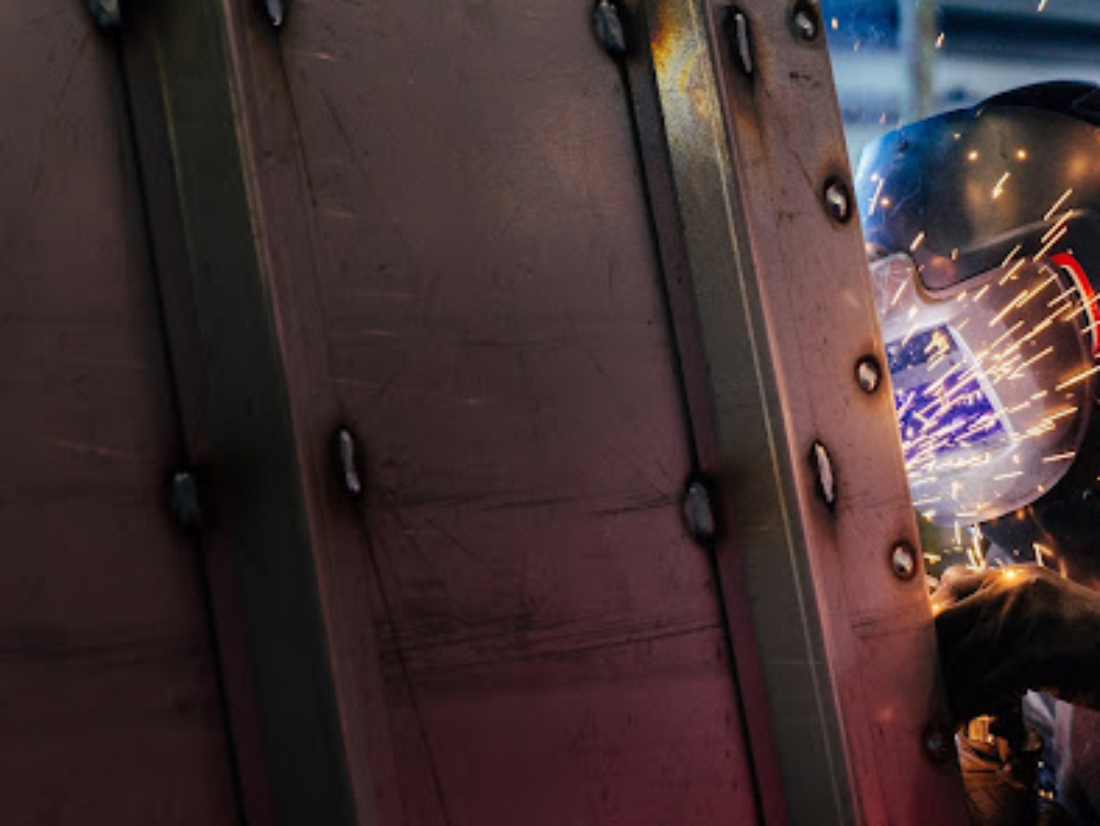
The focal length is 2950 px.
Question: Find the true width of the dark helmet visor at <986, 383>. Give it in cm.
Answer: roughly 16.9 cm

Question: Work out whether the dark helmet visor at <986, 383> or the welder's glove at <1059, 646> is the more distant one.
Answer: The dark helmet visor sits farther back.

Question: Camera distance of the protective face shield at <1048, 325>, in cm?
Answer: 199.2 cm from the camera.

